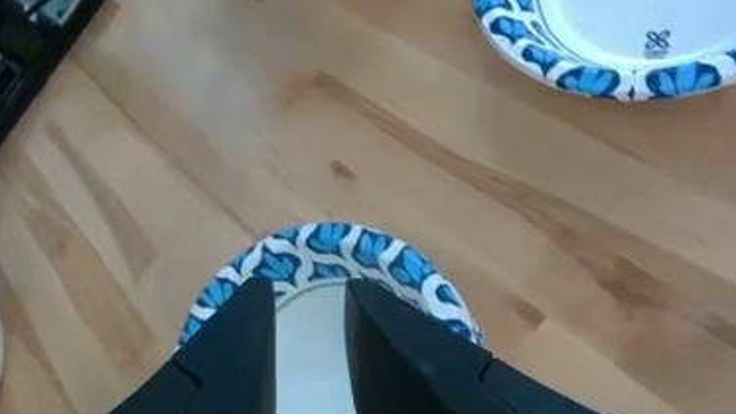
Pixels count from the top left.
Q: How far is the spot at x=565, y=292 from me, looking through this camera? Roughly is fine.
A: 0.33 meters
Q: ok so the spot at x=312, y=209 and the spot at x=452, y=334, which one is further away from the camera in this shot
A: The spot at x=312, y=209
Q: Which is farther from the spot the photo was taken from, the spot at x=285, y=10 or the spot at x=695, y=152?
A: The spot at x=285, y=10
Q: I want to know how far the spot at x=642, y=4 is from the camera. Roughly is fine.
A: 0.36 meters
Q: If I'm looking through this camera, how far away is the spot at x=468, y=284? Roughly is fine.
A: 0.36 meters
